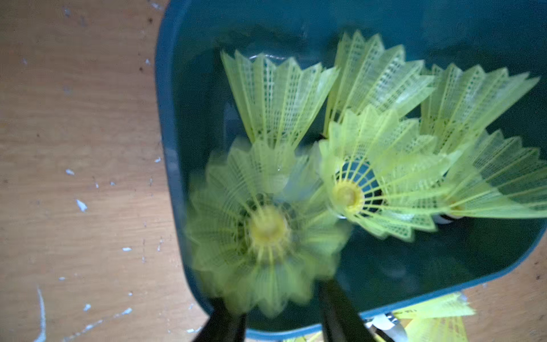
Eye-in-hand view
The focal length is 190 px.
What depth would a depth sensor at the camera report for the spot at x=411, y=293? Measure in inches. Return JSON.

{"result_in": 5.1}

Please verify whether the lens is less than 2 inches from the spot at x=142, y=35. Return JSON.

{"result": false}

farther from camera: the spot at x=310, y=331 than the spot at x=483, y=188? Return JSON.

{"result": false}

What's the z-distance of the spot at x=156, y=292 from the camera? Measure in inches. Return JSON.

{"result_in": 5.8}

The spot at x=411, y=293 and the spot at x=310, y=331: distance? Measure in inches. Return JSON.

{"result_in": 3.0}

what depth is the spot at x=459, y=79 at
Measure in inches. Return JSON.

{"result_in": 5.2}

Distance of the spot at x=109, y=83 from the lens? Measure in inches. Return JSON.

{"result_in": 4.6}

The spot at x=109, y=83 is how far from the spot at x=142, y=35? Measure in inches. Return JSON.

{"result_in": 1.3}

